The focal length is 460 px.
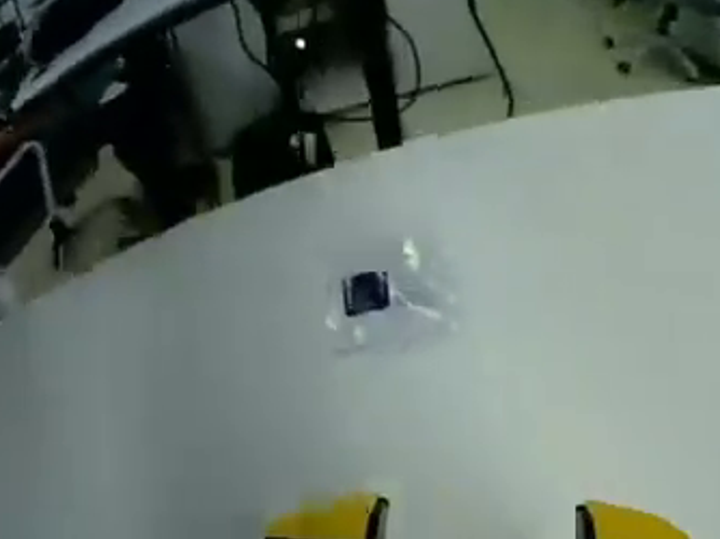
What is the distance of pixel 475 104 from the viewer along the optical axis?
5.452 ft

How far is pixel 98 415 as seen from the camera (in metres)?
0.205

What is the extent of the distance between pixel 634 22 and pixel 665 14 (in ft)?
1.534

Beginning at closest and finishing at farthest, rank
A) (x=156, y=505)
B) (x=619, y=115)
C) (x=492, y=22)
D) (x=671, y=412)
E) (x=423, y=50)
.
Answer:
(x=671, y=412), (x=156, y=505), (x=619, y=115), (x=423, y=50), (x=492, y=22)

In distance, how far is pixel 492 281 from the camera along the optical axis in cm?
20.8

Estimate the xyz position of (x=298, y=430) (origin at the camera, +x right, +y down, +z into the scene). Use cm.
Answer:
(-2.8, 6.5, 18.1)

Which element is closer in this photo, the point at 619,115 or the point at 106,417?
the point at 106,417

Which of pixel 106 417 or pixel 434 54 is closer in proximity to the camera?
pixel 106 417

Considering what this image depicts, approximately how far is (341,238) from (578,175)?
144mm

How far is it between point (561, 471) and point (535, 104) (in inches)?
68.45

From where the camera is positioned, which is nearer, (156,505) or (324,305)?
(156,505)

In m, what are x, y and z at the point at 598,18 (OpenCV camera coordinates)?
(1.333, -1.567, 2.177)

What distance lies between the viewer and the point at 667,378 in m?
0.157

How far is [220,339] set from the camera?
21.9 cm

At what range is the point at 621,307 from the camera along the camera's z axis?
0.184 metres

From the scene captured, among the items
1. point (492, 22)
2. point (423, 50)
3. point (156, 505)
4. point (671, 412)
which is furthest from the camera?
point (492, 22)

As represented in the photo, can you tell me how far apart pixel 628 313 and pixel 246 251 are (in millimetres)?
202

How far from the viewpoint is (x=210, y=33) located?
129.9cm

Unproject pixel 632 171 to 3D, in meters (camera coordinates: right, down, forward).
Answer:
(0.165, -0.064, 0.241)

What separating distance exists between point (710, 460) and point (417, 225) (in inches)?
7.21

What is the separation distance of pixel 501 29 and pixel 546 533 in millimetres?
2538

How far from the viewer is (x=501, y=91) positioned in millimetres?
1695

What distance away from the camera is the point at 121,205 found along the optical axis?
1697 mm
